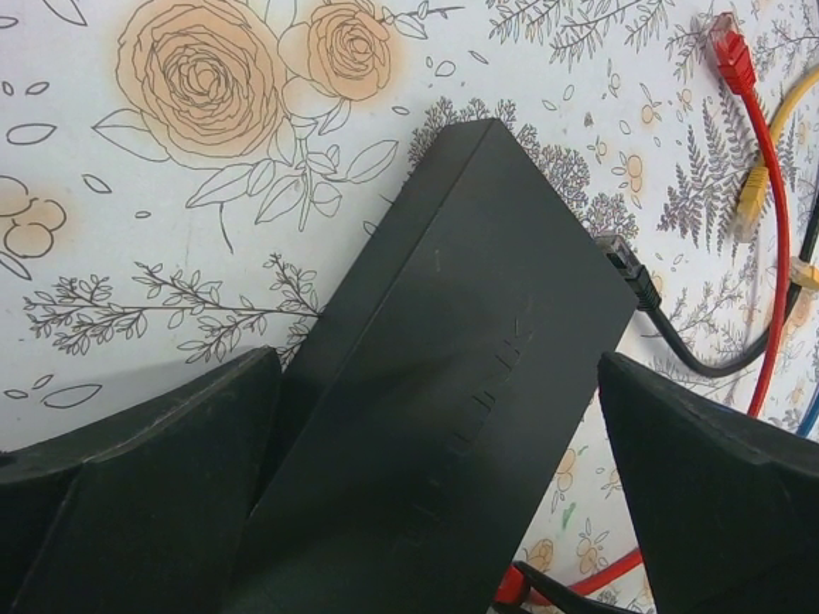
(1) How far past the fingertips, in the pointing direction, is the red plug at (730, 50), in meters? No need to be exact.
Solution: ~0.17 m
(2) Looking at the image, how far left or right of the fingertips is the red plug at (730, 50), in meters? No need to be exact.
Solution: 0.13 m to the right
